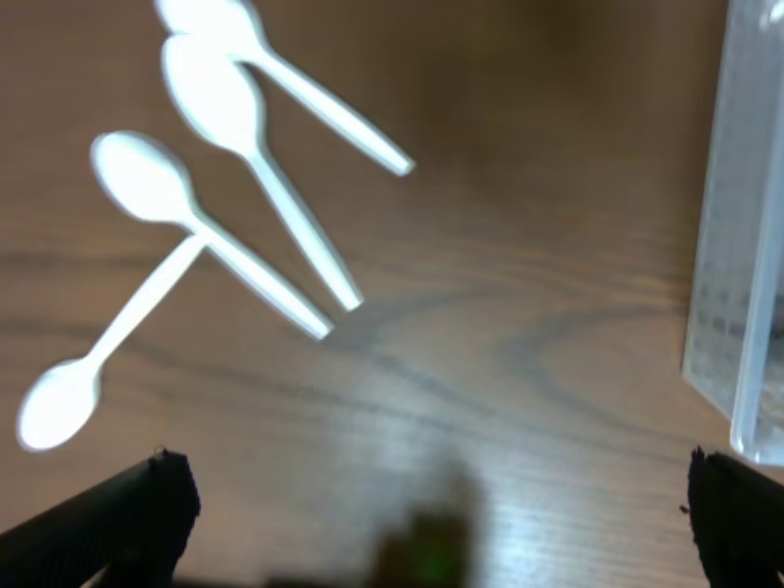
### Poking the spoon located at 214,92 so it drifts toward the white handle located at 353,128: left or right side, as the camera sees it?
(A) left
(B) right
A

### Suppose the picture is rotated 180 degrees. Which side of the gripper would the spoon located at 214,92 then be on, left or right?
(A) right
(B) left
A

